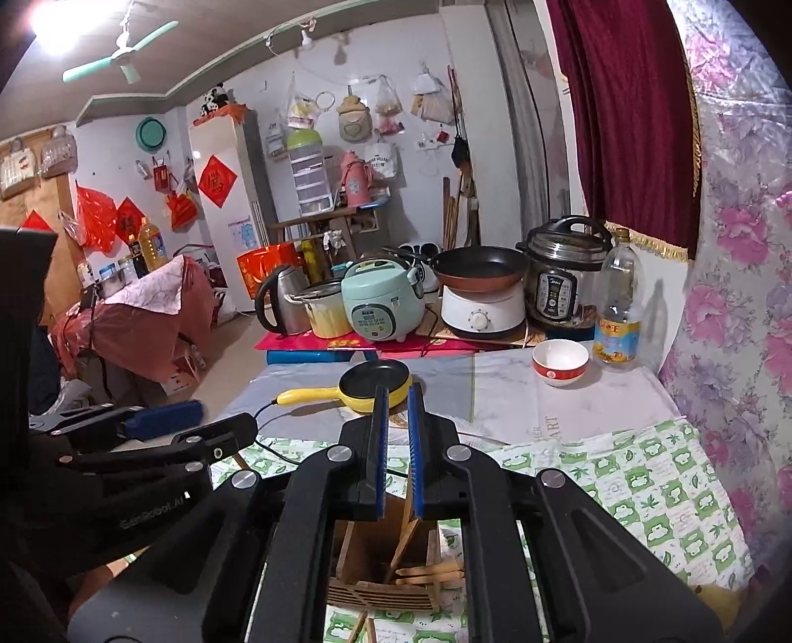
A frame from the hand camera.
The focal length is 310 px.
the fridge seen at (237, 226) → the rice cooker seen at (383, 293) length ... 193cm
